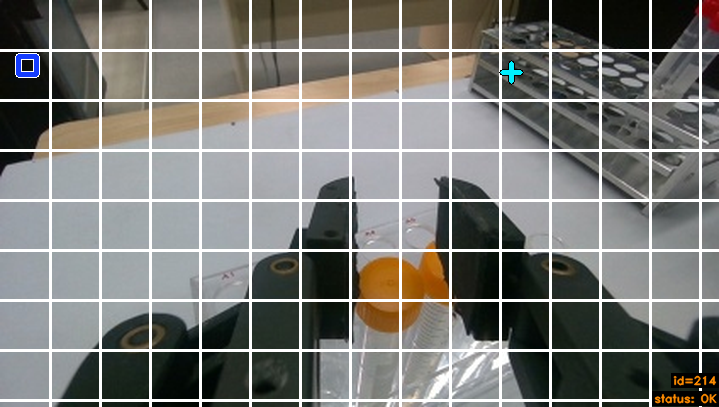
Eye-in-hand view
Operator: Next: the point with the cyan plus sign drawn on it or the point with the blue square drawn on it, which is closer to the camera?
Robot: The point with the cyan plus sign drawn on it
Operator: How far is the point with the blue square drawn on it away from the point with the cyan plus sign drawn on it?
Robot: 1308 mm
